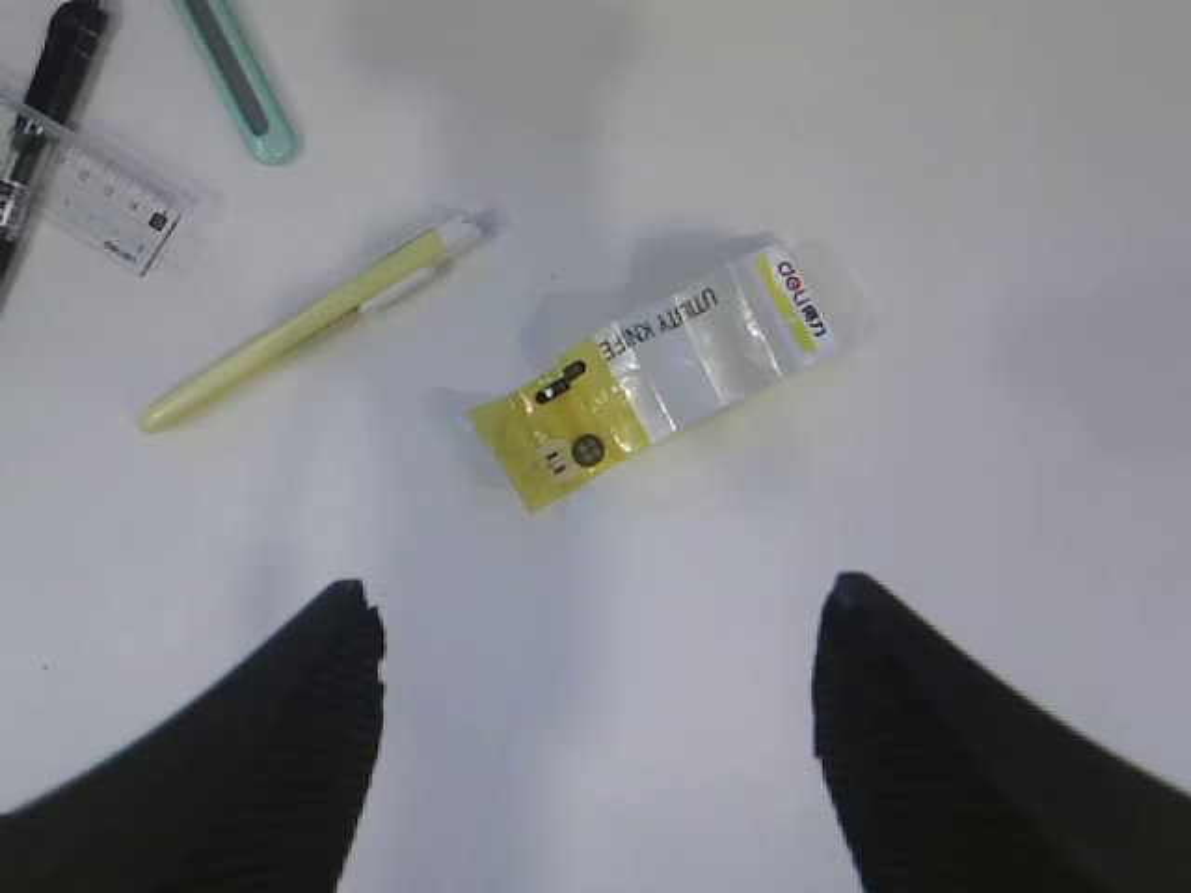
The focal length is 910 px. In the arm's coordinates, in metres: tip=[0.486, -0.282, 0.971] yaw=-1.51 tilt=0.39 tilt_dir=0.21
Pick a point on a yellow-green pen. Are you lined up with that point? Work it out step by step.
Yellow-green pen: pixel (406, 268)
Spot straight below the gripper: (614, 466)
Gap right in the image ≈ -0.068 m
Gap up in the image ≈ 0.066 m
Image right, in the arm's axes = (cos(yaw), sin(yaw)) = (cos(-1.51), sin(-1.51)) = (0.061, -0.998)
Image up, in the arm's axes = (-sin(yaw), cos(yaw)) = (0.998, 0.061)
Move = gap right * image right + gap up * image up = -0.068 * (0.061, -0.998) + 0.066 * (0.998, 0.061) = (0.062, 0.072) m
Target = tip + move = (0.486, -0.282) + (0.062, 0.072) = (0.548, -0.210) m
Length of the move = sqrt(0.062^2 + 0.072^2) = 0.095 m
Lined up (within 0.02 m)? 0.095 >= 0.02, so no
